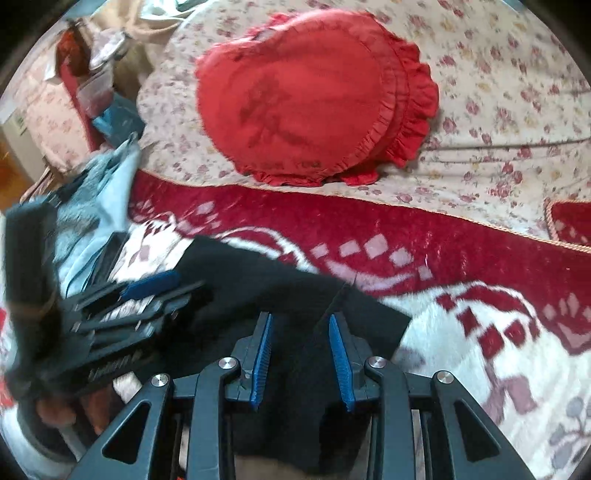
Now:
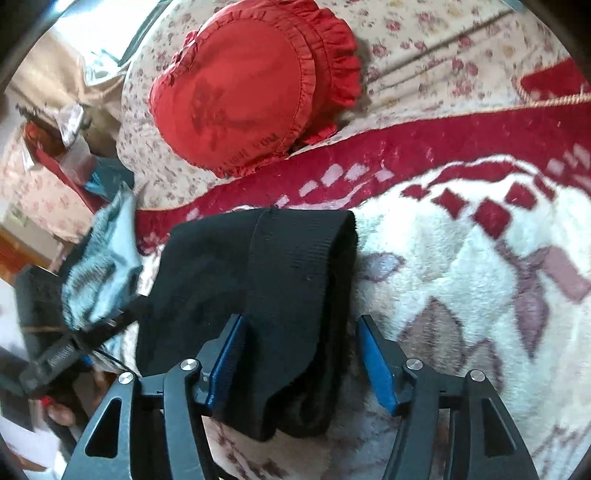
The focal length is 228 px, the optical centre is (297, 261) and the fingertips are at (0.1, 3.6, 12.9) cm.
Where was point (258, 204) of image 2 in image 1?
[290, 240]
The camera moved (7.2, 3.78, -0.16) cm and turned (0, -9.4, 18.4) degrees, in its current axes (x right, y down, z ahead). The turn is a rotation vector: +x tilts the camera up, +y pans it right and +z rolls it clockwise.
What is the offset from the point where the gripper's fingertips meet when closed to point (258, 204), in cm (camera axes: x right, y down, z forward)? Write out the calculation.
In image 1: (290, 240)
Lens distortion: small
Corrected for the turn = (290, 240) rotated by (0, 9.4, -18.4) degrees = (321, 237)
Parallax in x = 321 - 258 = 63 px
Pixels from centre = 321 - 297 = 24 px
Depth = (focal length * move right - pixels from centre * move ahead) / parallax = (228 * 7.2 - 24 * (-0.16)) / 63 = (1641.6 - (-3.84)) / 63 = 1645.44 / 63 = 26.1 cm
Right of the camera ≈ -4.5 cm
Down from the camera ≈ -6.7 cm
From the fingertips = (right, down, depth) - fingertips = (-4.5, -6.7, 26.1) - (0.1, 3.6, 12.9) = (-4.6, -10.3, 13.2) cm
Would closing now pinch that exact spot? no
